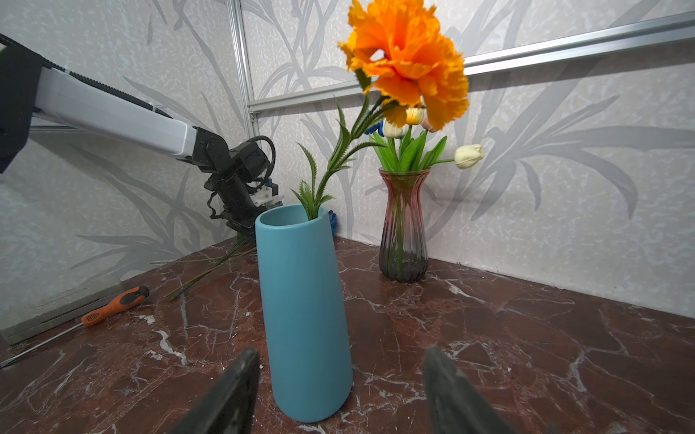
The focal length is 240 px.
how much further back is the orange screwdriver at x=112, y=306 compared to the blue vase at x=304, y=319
Around 22.9 centimeters
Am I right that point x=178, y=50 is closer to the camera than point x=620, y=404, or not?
No
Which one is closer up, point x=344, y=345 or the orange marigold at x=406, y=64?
The orange marigold at x=406, y=64
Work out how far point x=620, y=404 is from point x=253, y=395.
Around 41.3 centimeters
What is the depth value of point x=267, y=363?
Around 34.9 centimeters
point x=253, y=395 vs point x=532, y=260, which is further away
Point x=532, y=260
